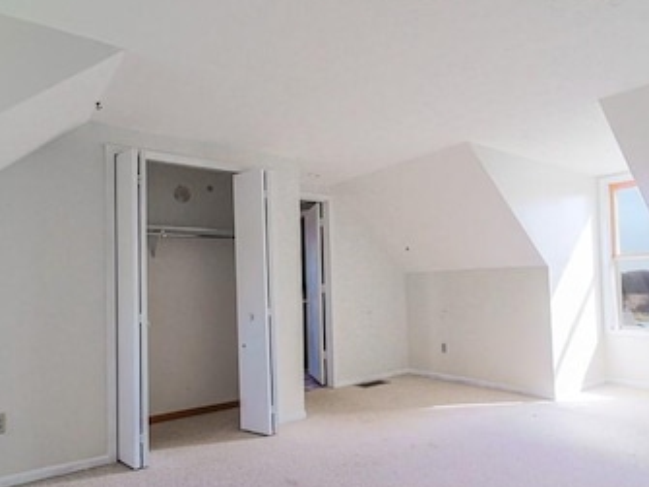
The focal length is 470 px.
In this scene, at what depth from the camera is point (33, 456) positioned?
288cm

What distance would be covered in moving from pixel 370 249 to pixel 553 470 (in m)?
3.53

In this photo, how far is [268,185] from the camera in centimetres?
390

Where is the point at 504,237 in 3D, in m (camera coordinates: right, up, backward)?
(1.85, 0.04, -4.79)

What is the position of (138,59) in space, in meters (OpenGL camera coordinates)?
(-0.95, 0.93, -2.47)

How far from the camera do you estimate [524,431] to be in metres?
3.62

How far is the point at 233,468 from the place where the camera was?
301 centimetres

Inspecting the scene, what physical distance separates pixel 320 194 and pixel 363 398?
7.80 feet

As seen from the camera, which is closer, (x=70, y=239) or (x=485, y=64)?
(x=485, y=64)

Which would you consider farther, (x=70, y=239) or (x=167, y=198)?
(x=167, y=198)

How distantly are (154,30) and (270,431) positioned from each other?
2901mm

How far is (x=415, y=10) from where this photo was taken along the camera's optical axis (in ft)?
6.85

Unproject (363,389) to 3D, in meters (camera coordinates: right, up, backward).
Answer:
(0.45, -1.71, -5.31)

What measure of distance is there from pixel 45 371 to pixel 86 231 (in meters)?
0.96

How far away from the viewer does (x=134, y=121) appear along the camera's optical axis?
132 inches

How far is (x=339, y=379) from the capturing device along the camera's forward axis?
18.0 ft

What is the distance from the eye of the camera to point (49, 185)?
10.3 ft

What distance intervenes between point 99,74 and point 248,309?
2.06 metres

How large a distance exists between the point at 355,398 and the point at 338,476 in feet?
6.76

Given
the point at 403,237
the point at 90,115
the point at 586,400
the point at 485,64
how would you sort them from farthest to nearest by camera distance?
the point at 403,237 → the point at 586,400 → the point at 90,115 → the point at 485,64

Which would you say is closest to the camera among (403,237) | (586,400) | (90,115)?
(90,115)

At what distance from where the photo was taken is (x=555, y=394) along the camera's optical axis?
4.58 metres

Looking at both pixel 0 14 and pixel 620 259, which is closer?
pixel 0 14
